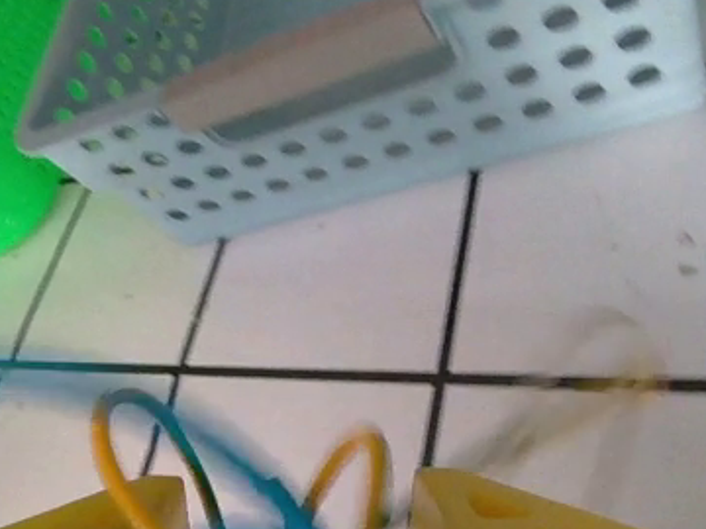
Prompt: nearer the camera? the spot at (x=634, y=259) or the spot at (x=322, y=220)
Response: The spot at (x=634, y=259) is nearer.

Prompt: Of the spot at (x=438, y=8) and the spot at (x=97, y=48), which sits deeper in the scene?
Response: The spot at (x=97, y=48) is further.

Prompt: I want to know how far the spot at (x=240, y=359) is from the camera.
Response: Looks like 263 millimeters.

